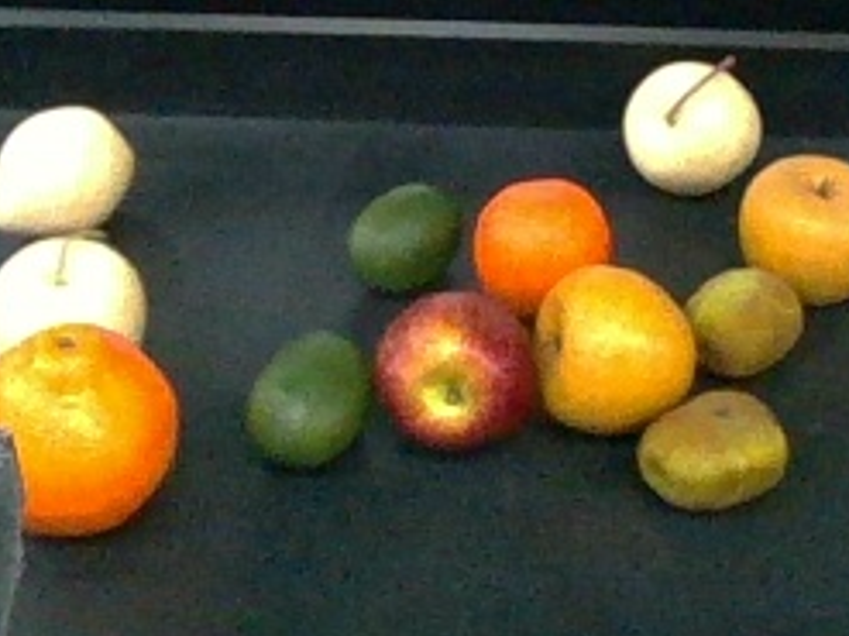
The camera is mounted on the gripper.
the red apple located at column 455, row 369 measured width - 7.9 centimeters
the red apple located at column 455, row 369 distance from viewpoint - 69.0 centimeters
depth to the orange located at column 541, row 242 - 76.8 centimeters
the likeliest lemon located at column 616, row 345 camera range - 68.6 centimeters
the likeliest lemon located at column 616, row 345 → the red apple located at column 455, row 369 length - 8.2 centimeters
